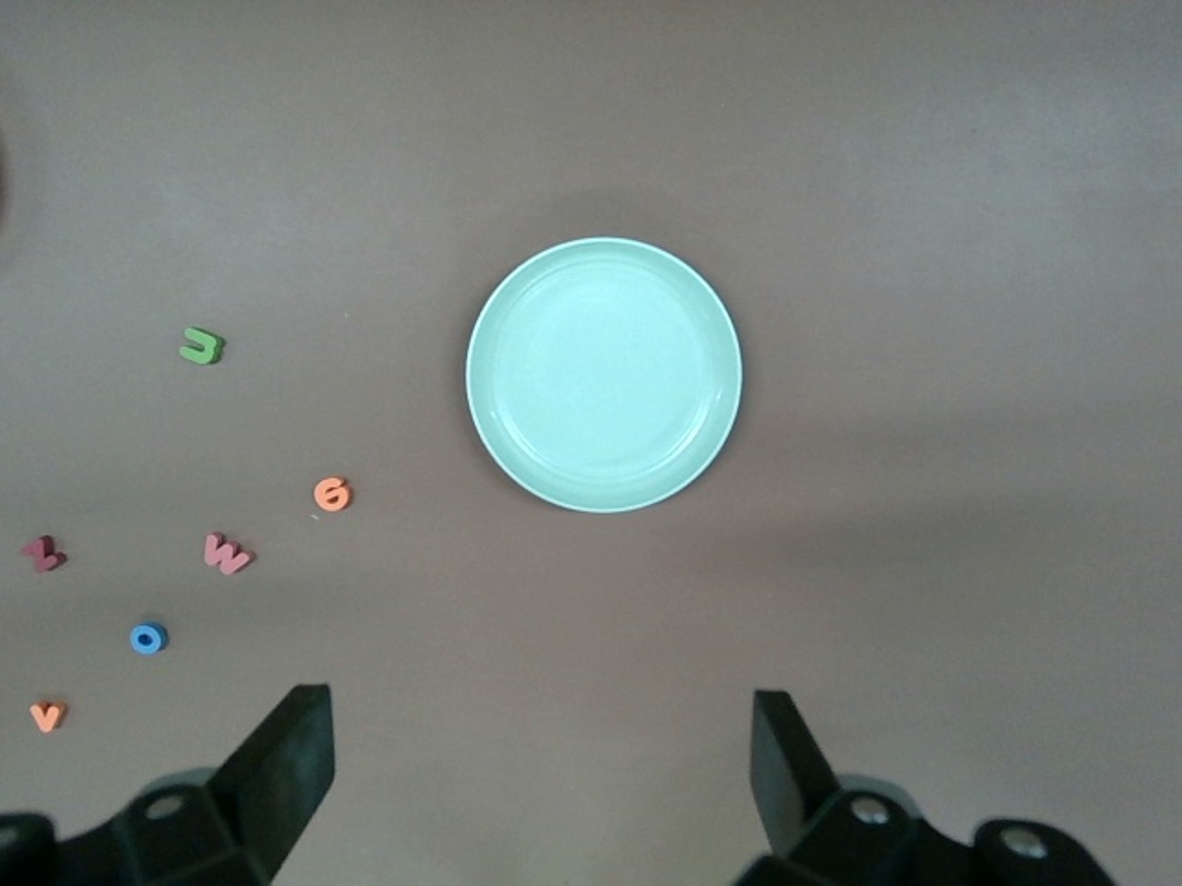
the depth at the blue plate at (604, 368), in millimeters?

around 534 mm

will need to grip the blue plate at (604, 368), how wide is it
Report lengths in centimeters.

around 19.7 cm

